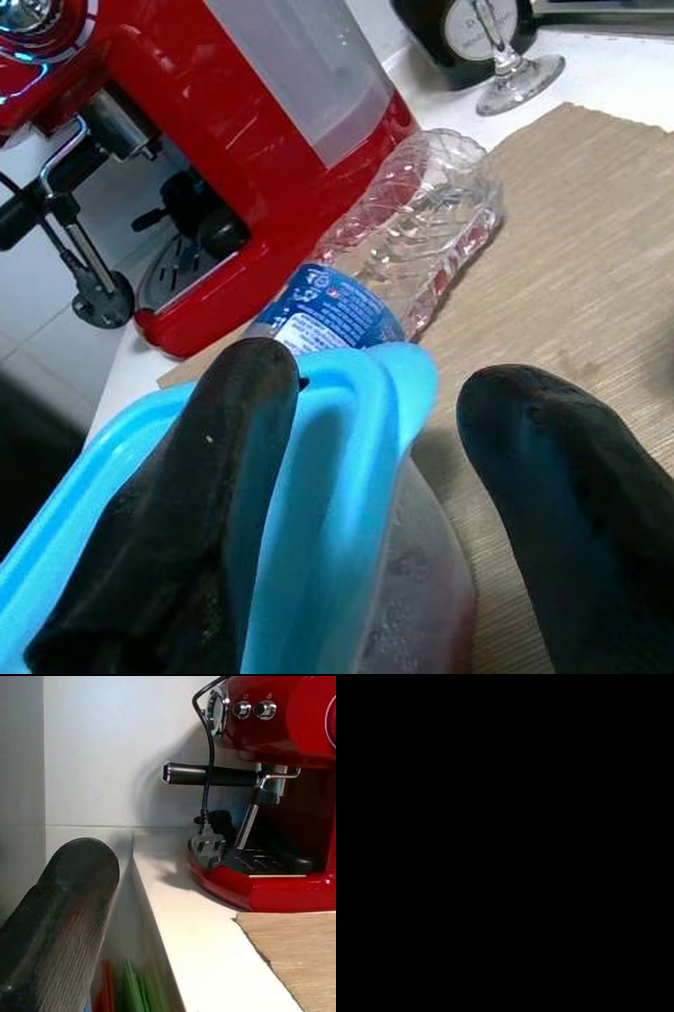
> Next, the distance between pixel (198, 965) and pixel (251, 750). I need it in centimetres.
24.9 cm
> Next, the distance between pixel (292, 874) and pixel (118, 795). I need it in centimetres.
28.9 cm
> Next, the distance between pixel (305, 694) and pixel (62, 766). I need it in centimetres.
35.1 cm
